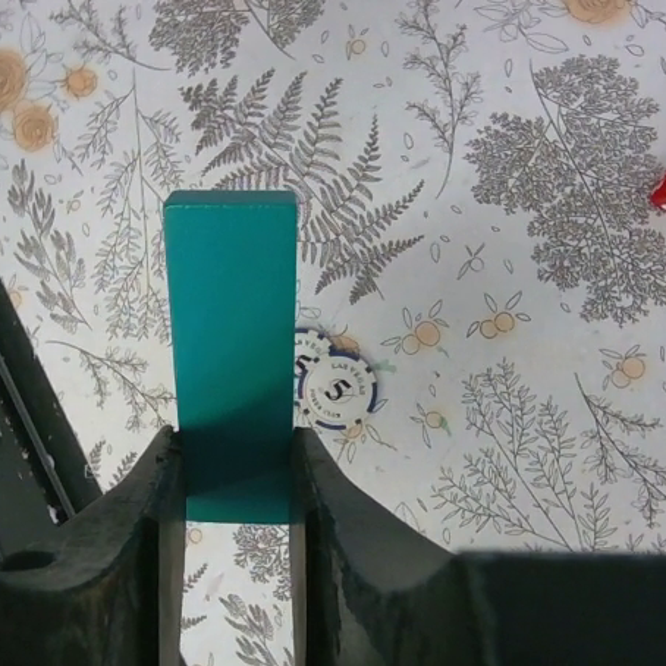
What's the depth to the small teal toy brick at pixel (229, 228)? Tell me briefly. It's roughly 11.9 cm from the lens.
Would the small teal toy brick at pixel (229, 228) make it through a 5 cm-wide passage? Return a boolean. True
Find the depth of the floral cloth. Tell me briefly. Maybe 29.9 cm.
Tell me the distance between the small teal toy brick at pixel (229, 228) and the floral cloth at pixel (605, 344). Tell me briefly. approx 25.2 cm
